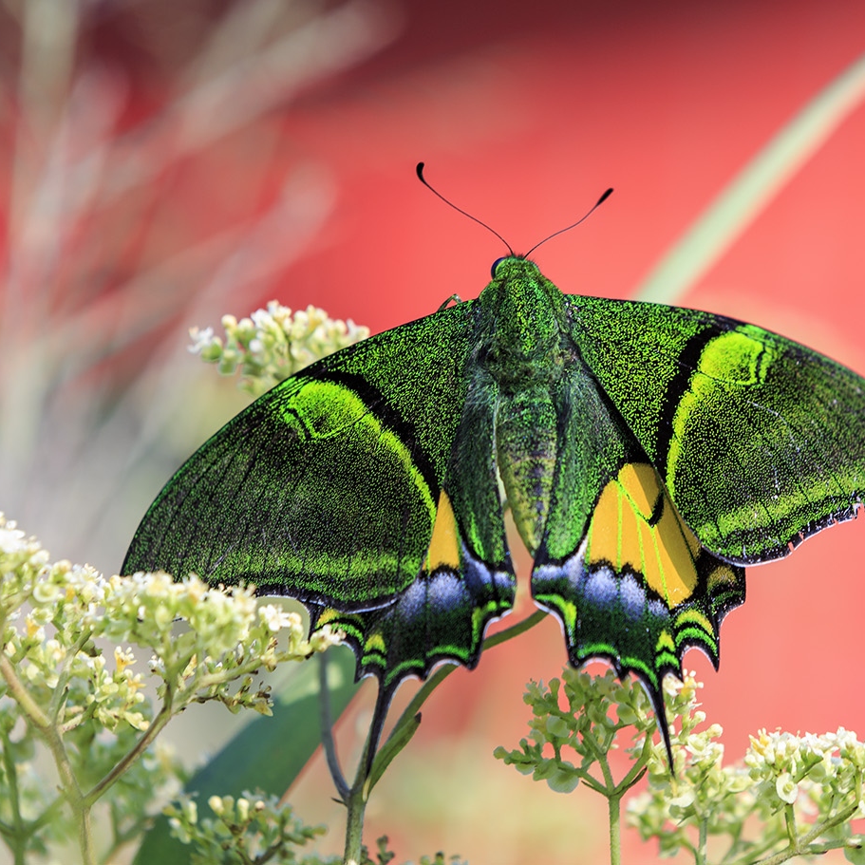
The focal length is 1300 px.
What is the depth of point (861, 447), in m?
0.14
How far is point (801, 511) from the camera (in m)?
0.14
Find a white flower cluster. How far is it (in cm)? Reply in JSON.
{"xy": [273, 344], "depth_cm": 14.9}
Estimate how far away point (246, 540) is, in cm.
13.3
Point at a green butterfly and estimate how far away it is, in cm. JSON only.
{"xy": [544, 450], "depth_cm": 14.7}
